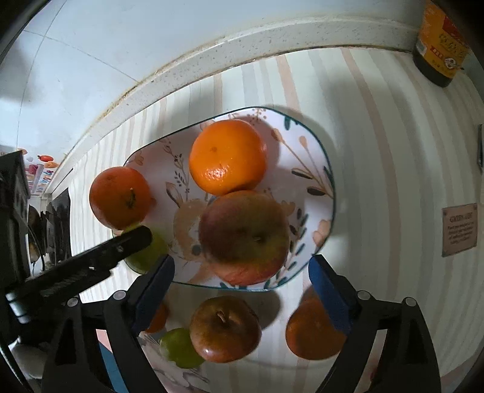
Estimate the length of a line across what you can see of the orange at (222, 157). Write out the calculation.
Actual size ~ 6.0 cm
Opposite edges: (188, 165), (266, 148)
Apparent size = sqrt((266 - 188)**2 + (165 - 148)**2) = 80 px
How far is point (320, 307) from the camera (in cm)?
11.3
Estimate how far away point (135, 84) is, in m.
0.203
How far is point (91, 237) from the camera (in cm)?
30.4
